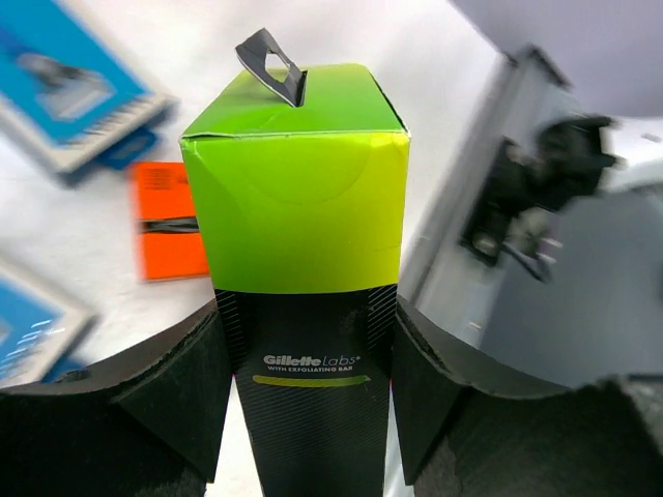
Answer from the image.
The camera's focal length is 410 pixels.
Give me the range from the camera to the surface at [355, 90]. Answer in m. 0.132 meters
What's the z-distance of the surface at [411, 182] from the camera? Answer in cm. 49.3 centimeters
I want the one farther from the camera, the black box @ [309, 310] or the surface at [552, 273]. The surface at [552, 273]
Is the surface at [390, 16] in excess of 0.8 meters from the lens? No
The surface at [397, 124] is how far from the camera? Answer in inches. 3.8 inches
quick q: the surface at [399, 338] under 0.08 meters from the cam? No
